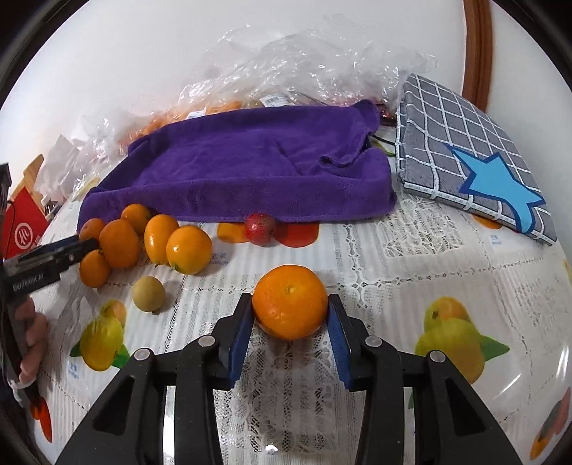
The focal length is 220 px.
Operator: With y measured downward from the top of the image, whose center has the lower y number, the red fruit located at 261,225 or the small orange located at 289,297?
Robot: the red fruit
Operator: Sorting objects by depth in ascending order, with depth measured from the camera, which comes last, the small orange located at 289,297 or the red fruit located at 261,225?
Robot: the red fruit
